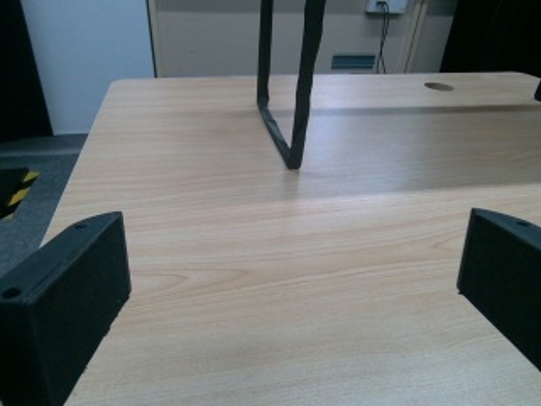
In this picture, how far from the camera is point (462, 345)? Roughly 0.196 m.
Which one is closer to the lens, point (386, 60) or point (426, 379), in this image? Going with point (426, 379).
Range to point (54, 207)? It's roughly 1.380 m from the lens.
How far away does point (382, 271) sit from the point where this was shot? 0.242 m or so.
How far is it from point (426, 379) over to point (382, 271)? My estimate is 0.076 m.
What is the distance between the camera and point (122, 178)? I'd estimate 0.325 m.
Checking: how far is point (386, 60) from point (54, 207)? I get 1.609 m.
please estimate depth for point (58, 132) I'd estimate 1.622 m.
